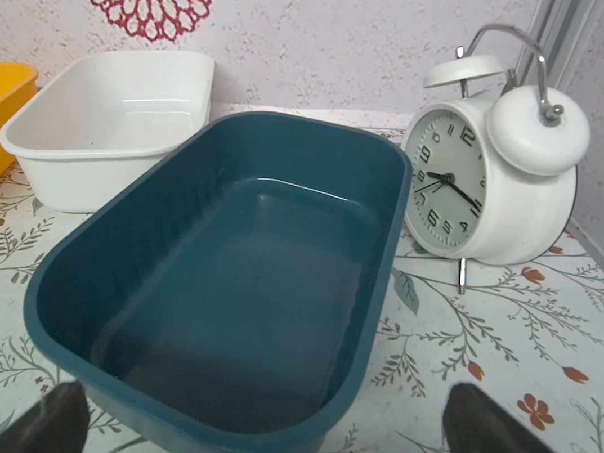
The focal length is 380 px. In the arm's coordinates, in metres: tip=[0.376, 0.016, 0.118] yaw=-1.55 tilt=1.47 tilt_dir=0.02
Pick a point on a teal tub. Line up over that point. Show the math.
Teal tub: pixel (216, 270)
Going straight down, the gripper lands: below the picture
Error right in the picture ≈ -0.039 m
Error up in the picture ≈ 0.152 m
Picture right, in the arm's axes = (cos(yaw), sin(yaw)) = (cos(-1.55), sin(-1.55)) = (0.021, -1.000)
Picture up, in the arm's axes = (-sin(yaw), cos(yaw)) = (1.000, 0.021)
Move = error right × picture right + error up × picture up = -0.039 × (0.021, -1.000) + 0.152 × (1.000, 0.021) = (0.151, 0.042) m
New position = tip + move = (0.376, 0.016) + (0.151, 0.042) = (0.527, 0.058) m
Length of the move = √(0.151² + 0.042²) = 0.157 m
Lined up already (within 0.02 m)? 0.157 ≥ 0.02, so no
